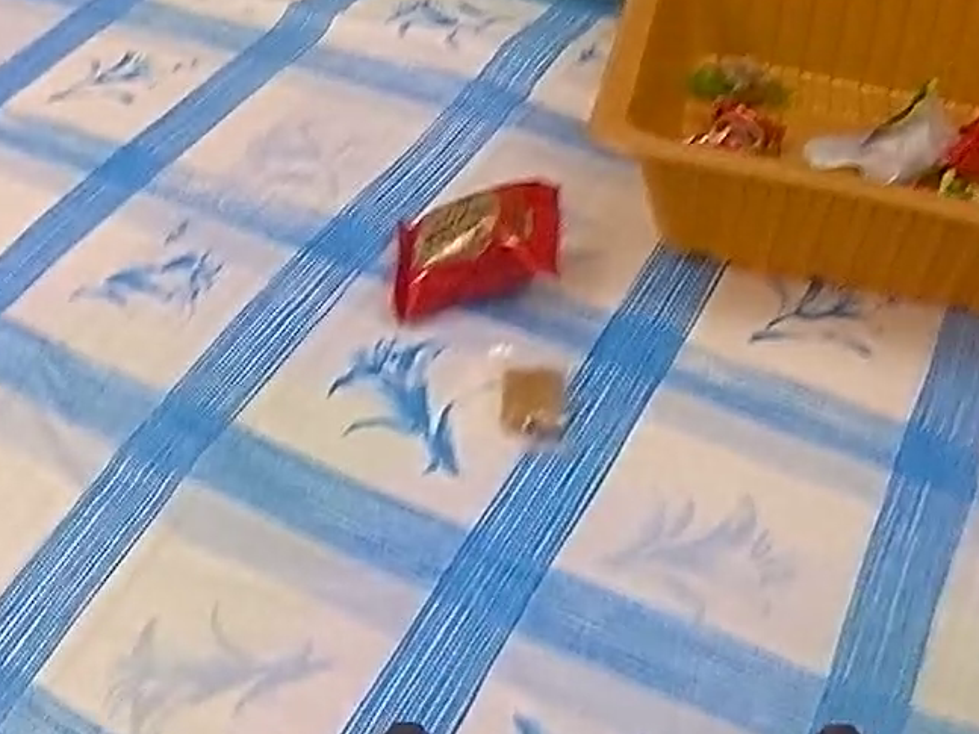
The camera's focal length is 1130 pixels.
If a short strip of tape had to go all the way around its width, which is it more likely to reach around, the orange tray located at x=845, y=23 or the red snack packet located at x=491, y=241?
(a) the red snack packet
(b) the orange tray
a
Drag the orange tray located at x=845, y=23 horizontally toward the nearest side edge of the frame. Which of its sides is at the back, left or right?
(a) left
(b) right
a
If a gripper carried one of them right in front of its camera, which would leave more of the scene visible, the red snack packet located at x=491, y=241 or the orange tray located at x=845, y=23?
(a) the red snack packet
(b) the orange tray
a
